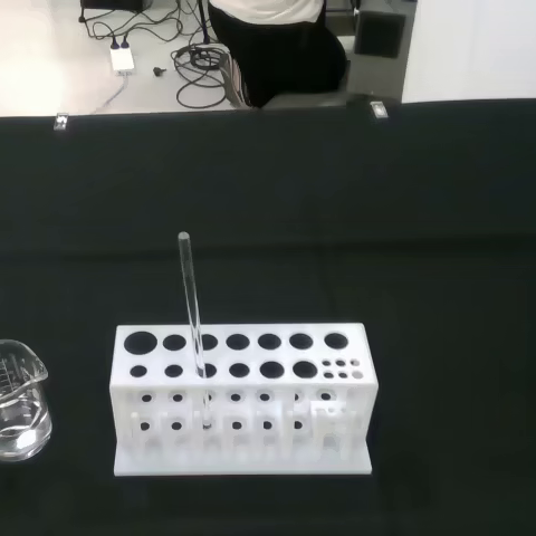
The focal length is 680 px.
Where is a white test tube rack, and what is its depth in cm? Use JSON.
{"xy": [243, 399], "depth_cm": 59.2}
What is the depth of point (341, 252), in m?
0.832
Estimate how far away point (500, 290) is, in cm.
78.2
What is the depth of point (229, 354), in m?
0.600
